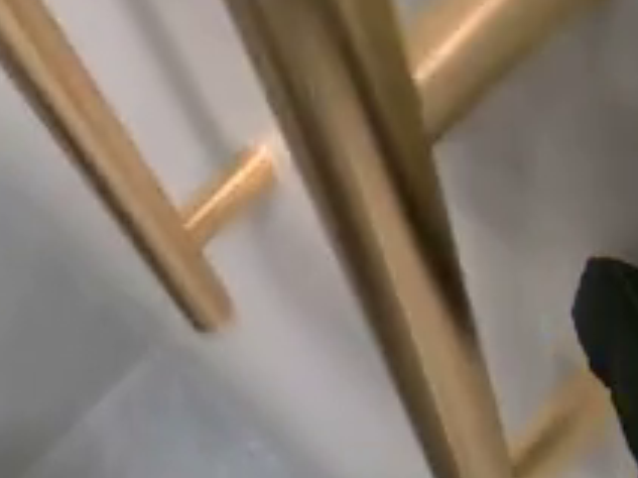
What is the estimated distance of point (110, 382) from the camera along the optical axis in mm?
908

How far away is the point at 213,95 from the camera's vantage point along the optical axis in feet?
0.75

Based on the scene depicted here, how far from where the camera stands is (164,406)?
0.90 meters

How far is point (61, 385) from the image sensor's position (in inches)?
33.92

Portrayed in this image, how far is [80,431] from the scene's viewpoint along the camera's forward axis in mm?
916

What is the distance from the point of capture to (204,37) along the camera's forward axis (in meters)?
0.21

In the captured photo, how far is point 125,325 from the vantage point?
2.888 feet
